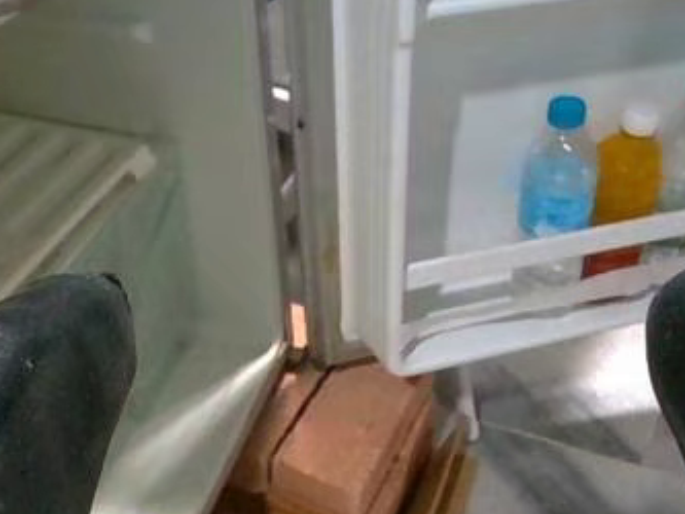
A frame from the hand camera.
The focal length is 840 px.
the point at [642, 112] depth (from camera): 69.9 centimetres
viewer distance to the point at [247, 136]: 69.9 centimetres
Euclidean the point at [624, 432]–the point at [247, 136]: 64.9 centimetres
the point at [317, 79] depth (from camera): 64.5 centimetres
